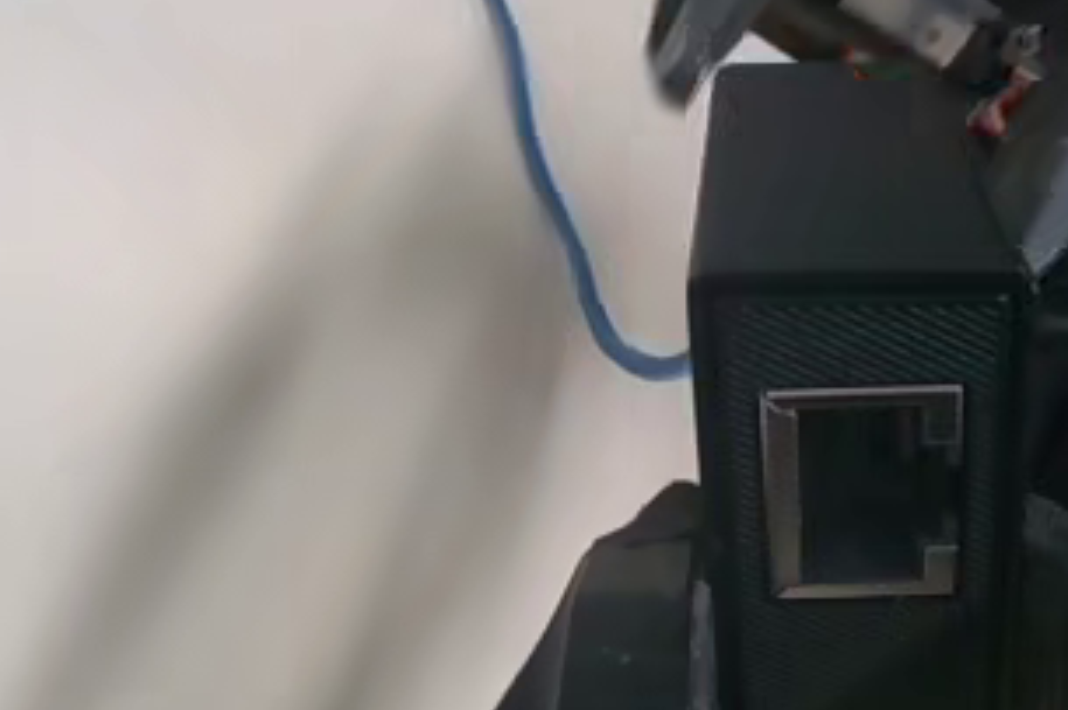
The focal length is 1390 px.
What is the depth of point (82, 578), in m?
0.22
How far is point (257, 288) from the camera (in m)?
0.30
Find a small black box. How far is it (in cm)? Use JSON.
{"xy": [856, 285], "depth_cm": 8.0}
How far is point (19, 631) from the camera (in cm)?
21.0
